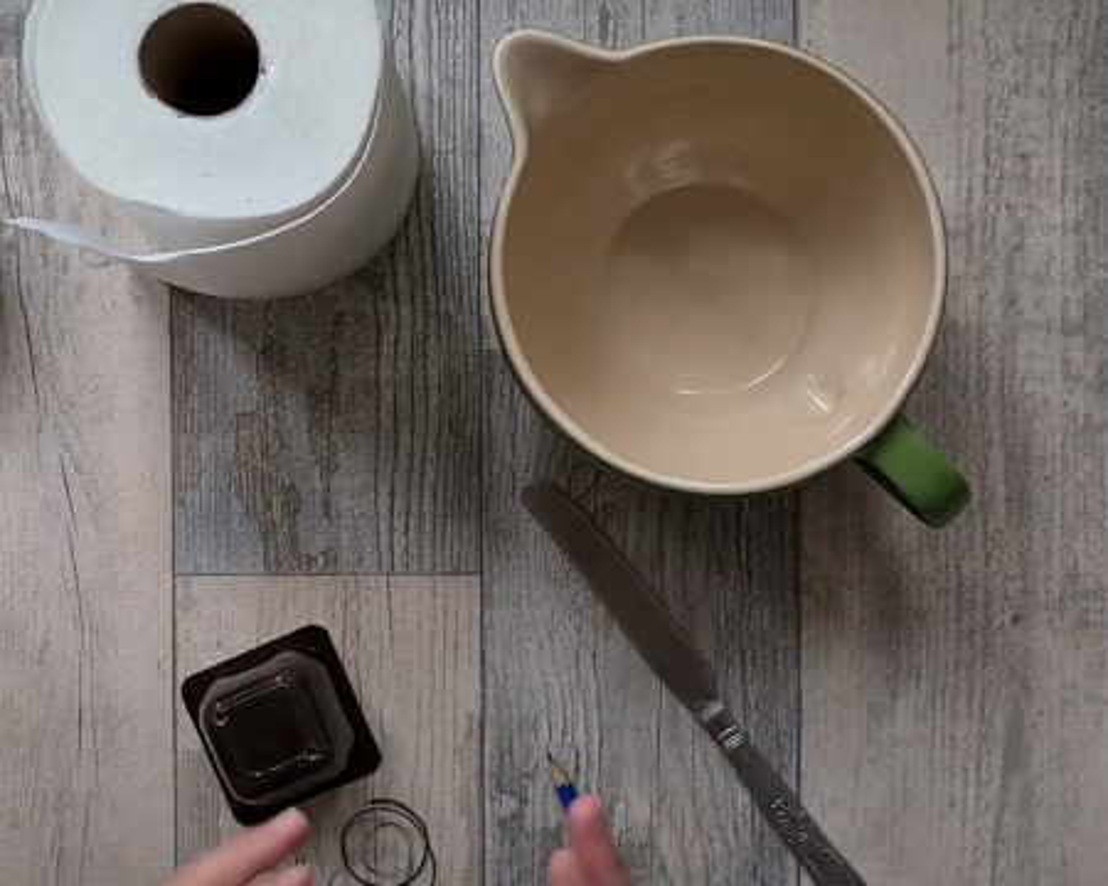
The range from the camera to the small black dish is 779 millimeters.
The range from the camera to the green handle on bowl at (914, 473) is 717 millimeters.
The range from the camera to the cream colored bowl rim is 731 millimeters.
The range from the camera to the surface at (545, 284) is 778 millimeters.
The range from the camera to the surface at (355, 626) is 794 millimeters.
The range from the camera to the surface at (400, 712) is 795 millimeters.
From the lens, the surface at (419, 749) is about 795 millimeters away.
